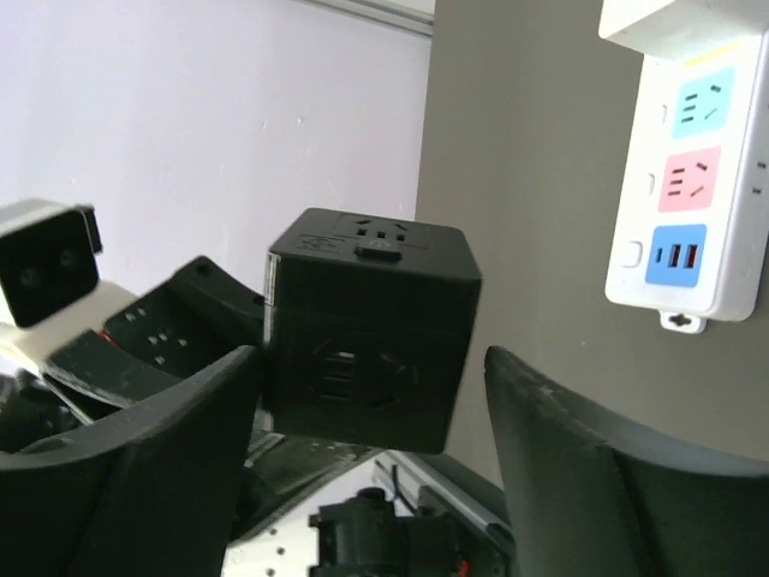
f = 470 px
1. Let's figure out how wide the black cube adapter seen at [373, 295] is.
0.056 meters
2. Now determine: the black cube adapter seen at [373, 295] or the power strip seen at [692, 216], which is farther from the camera?
the power strip
